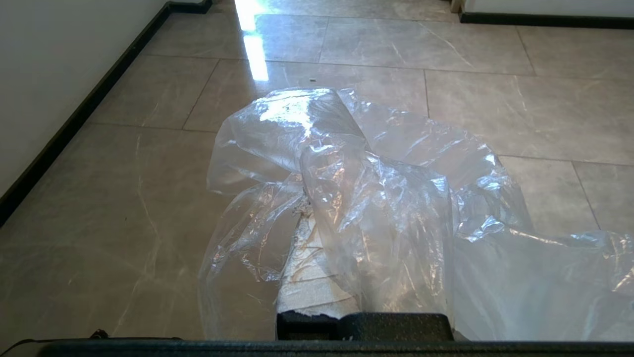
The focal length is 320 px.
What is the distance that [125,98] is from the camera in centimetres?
117.9

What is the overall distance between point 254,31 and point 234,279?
43.61 inches

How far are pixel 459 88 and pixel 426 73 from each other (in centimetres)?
13.6

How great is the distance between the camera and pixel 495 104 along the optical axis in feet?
3.590

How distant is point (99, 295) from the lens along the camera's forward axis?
75.0 cm

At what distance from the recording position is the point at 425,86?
3.821 ft

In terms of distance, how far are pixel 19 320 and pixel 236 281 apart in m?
0.489

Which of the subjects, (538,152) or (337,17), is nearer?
(538,152)

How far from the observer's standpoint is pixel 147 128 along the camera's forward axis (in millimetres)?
1081

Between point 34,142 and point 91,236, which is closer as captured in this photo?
point 91,236

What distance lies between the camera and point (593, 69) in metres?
1.193

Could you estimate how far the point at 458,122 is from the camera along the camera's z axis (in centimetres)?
104.8

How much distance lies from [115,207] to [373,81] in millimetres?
935

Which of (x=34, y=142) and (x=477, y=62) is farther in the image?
(x=477, y=62)

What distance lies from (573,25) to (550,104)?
0.570 m

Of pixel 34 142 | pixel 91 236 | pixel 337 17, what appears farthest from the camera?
pixel 337 17

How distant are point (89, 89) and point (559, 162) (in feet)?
5.101

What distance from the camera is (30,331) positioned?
710 millimetres

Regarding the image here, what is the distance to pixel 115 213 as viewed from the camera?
0.886m

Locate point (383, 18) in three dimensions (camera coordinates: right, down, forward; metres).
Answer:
(0.300, -0.738, 1.460)

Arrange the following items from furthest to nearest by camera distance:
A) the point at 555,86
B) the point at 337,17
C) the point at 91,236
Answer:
1. the point at 337,17
2. the point at 555,86
3. the point at 91,236

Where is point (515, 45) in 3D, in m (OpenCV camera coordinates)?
(0.809, -0.550, 1.301)

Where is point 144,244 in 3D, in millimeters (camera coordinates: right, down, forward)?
(-445, 166, 827)
